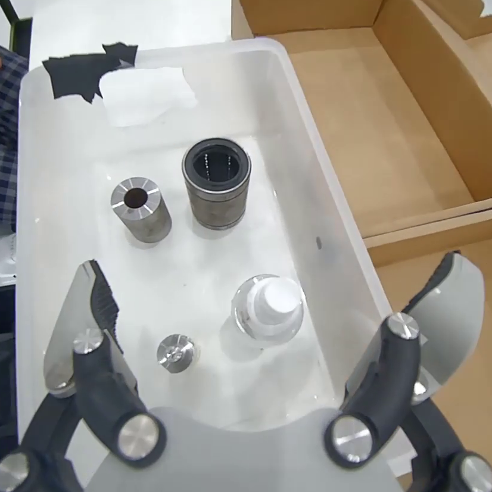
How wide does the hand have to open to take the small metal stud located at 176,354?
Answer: Best guess: 2.5 cm.
